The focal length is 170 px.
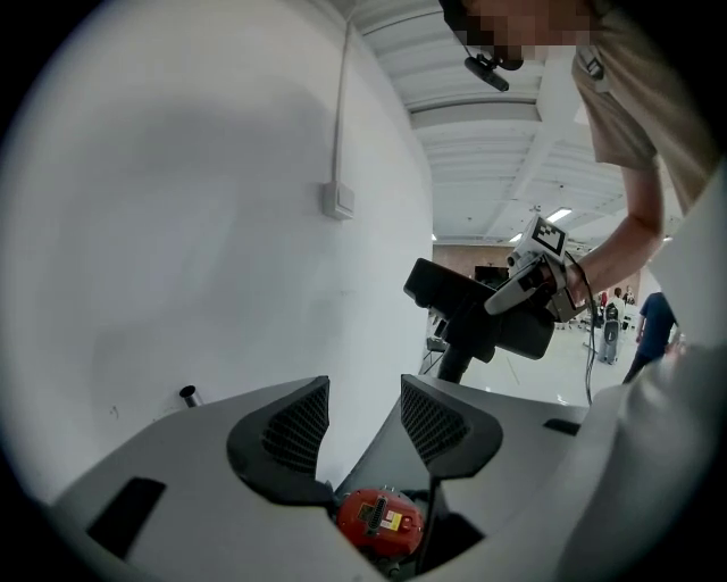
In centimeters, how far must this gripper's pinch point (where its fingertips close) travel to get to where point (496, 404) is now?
7.4

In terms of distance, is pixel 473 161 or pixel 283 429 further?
pixel 473 161

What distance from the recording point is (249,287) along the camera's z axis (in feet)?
0.92

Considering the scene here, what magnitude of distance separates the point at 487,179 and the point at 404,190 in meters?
2.18

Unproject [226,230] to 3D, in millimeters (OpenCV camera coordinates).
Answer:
(-229, -102, 231)

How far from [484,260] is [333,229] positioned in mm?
6262

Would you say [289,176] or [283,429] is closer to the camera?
[283,429]

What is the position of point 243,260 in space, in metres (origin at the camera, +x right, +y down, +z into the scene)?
(-0.215, -0.055, 0.266)

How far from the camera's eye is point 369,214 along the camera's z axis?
2.098 ft

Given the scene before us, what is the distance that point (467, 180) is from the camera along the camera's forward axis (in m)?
2.17

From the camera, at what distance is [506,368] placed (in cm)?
213.1

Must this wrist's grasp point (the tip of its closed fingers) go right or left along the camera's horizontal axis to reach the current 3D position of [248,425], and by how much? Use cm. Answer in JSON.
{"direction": "left", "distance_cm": 4.8}

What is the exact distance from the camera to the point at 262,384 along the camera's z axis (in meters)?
0.31

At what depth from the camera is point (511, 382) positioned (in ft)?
5.93

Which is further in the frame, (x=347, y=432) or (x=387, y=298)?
(x=387, y=298)

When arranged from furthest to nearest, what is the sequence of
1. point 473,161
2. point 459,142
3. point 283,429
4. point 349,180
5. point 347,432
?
1. point 473,161
2. point 459,142
3. point 347,432
4. point 349,180
5. point 283,429

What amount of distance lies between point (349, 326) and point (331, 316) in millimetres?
111

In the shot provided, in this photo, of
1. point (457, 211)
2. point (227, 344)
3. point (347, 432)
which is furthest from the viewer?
point (457, 211)

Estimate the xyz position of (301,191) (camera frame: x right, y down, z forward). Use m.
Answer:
(-0.147, -0.235, 0.354)

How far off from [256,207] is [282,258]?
0.11 m

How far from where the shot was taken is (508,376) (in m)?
1.94

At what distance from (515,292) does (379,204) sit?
669mm

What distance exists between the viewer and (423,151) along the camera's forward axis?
5.150 ft

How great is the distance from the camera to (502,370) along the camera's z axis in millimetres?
2123

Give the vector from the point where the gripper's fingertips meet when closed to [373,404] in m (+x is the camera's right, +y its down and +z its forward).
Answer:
(0.040, 0.571, 0.739)

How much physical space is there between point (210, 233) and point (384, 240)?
0.68 meters

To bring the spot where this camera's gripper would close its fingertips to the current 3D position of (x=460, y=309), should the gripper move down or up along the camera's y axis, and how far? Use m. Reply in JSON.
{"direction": "up", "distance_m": 0.027}
